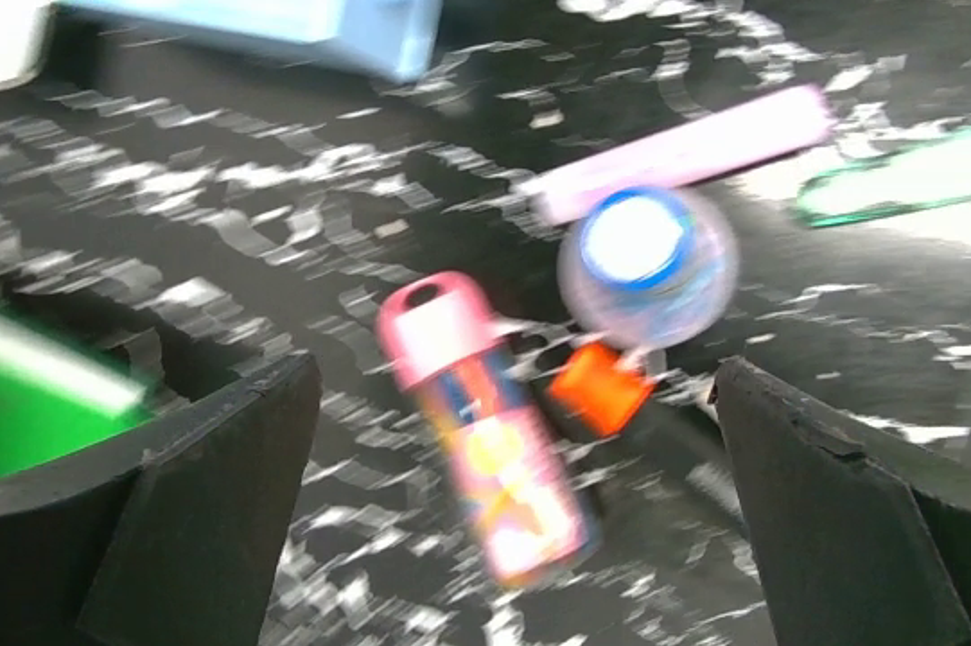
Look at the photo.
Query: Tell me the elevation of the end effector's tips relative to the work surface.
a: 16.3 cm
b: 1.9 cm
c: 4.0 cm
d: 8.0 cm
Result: a
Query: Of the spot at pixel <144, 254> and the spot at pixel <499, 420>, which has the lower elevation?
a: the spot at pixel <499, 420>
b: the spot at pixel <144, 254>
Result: b
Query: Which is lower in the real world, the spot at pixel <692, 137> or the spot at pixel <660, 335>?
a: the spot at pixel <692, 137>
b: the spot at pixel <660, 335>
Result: a
